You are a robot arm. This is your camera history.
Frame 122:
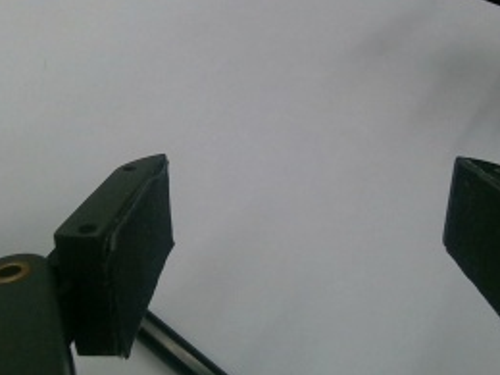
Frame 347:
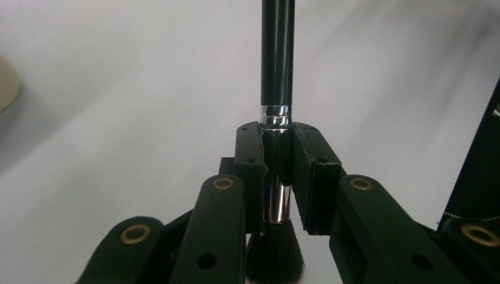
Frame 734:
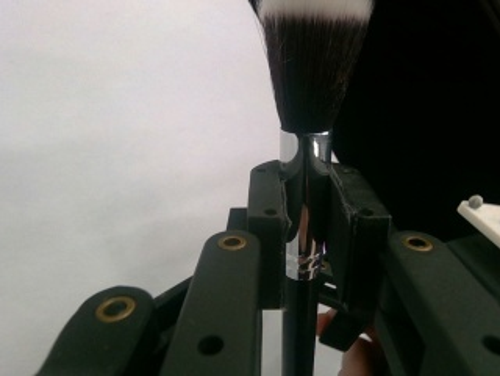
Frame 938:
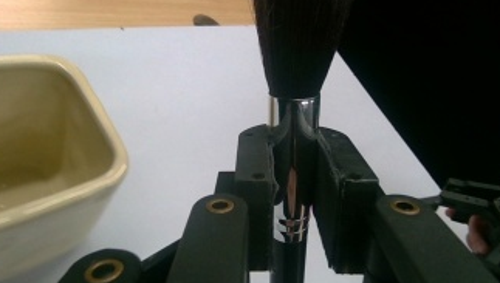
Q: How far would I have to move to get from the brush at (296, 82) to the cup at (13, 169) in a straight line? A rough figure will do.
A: Around 233 millimeters.
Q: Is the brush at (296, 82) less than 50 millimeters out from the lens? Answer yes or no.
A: No.
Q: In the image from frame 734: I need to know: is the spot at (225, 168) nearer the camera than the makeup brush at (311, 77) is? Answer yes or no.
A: No.
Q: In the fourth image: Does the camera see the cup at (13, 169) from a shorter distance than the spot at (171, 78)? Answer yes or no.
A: Yes.
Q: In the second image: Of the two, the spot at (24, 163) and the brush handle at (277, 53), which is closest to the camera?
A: The brush handle at (277, 53), by the look of it.
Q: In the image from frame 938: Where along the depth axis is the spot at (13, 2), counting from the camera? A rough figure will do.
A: Around 339 millimeters.
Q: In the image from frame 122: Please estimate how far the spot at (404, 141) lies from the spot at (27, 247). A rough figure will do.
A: They're about 240 millimeters apart.
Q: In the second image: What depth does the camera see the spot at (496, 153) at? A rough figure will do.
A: Around 249 millimeters.
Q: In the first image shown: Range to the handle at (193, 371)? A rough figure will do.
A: It's roughly 167 millimeters from the lens.
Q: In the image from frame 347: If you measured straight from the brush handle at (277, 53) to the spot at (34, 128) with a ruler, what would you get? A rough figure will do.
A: That's roughly 174 millimeters.
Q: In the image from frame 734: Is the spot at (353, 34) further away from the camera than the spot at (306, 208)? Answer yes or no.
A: No.
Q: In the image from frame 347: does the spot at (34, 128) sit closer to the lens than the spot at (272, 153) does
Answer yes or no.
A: No.
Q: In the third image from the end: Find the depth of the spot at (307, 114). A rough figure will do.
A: Its depth is about 214 millimeters.
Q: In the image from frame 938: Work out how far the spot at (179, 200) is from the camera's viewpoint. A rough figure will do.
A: Approximately 300 millimeters.
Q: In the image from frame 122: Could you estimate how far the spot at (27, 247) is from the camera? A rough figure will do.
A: Somewhere near 202 millimeters.
